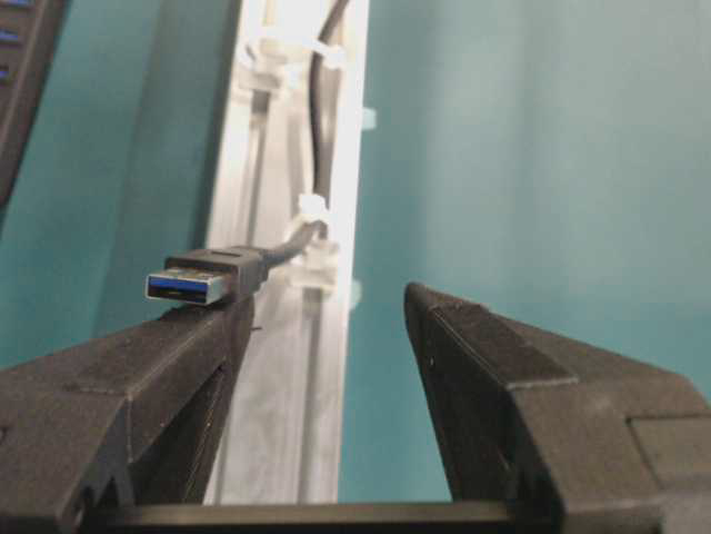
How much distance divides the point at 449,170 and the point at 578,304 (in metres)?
0.086

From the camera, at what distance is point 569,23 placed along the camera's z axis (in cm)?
38.5

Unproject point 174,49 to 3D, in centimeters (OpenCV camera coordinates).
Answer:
(-8.1, -10.5, 34.6)

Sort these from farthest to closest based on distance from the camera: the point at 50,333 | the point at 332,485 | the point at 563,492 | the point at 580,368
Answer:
the point at 50,333
the point at 332,485
the point at 580,368
the point at 563,492

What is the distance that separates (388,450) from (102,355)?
8.20 inches

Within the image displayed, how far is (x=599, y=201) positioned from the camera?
1.127ft

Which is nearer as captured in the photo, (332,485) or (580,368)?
(580,368)

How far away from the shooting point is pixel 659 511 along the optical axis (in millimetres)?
63

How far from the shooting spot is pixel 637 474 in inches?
2.62

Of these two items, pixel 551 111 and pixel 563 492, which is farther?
pixel 551 111

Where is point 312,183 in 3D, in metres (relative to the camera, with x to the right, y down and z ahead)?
(-0.012, -0.035, 0.306)

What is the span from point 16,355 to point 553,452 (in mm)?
259

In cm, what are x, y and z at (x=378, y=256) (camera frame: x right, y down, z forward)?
(1.7, -0.3, 31.8)

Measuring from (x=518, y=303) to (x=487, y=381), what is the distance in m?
0.236

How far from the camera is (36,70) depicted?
1.058ft

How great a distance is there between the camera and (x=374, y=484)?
280mm

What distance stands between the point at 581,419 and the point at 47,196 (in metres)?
0.284

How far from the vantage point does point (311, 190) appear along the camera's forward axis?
30.4 centimetres

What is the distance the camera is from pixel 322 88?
0.331 meters

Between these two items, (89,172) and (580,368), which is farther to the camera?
(89,172)

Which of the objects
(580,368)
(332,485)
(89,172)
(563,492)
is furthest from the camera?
(89,172)

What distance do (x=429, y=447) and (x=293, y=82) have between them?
6.78 inches

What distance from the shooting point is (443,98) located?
35.6 centimetres
